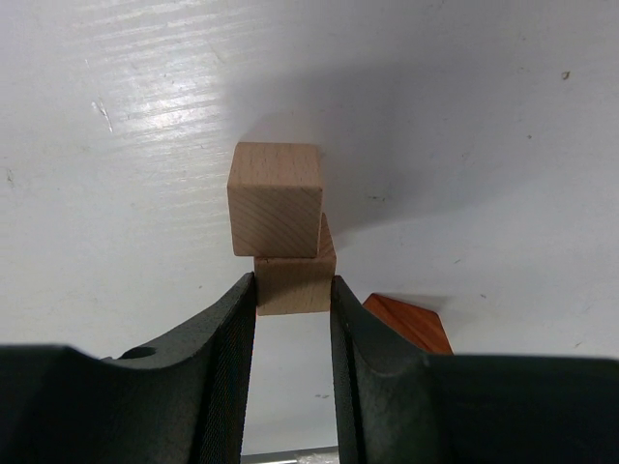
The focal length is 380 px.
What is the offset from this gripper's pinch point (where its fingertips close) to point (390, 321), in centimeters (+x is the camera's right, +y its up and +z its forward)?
(4.7, -2.6, 3.9)

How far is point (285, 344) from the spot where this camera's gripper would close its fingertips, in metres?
0.083

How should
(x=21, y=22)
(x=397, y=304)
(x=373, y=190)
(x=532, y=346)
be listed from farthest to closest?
1. (x=532, y=346)
2. (x=397, y=304)
3. (x=373, y=190)
4. (x=21, y=22)

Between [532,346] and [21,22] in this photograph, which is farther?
[532,346]

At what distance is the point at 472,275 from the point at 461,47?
0.359ft

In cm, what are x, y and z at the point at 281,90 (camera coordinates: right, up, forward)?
(-0.9, 4.9, 12.8)

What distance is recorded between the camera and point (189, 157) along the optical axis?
142 mm

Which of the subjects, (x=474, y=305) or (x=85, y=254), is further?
(x=474, y=305)

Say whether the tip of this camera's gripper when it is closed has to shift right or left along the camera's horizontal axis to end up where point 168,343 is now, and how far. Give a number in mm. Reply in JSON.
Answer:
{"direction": "left", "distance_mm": 24}

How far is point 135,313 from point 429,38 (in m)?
0.183

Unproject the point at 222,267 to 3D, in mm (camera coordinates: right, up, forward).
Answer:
(-40, -15, 178)

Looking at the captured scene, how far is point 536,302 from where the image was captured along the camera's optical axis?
0.203 meters

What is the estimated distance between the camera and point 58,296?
18.6 centimetres

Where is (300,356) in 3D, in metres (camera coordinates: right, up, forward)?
(-0.005, -0.073, 0.226)

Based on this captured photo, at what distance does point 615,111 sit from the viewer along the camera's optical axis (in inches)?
5.38

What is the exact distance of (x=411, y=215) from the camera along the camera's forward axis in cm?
16.3

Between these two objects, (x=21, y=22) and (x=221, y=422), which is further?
(x=21, y=22)

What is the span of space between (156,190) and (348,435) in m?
0.121

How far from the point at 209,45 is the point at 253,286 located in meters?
0.080

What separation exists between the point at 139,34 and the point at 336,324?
0.105 metres

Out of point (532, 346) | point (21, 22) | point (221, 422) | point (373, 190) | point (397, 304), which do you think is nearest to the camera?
point (221, 422)

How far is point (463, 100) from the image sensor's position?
0.433ft

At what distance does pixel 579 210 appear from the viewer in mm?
165

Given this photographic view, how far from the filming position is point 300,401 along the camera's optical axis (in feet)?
0.855

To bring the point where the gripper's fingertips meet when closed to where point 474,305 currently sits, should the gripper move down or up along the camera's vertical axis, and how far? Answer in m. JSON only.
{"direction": "down", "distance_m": 0.021}

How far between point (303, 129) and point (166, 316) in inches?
4.95

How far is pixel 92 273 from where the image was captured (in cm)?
17.7
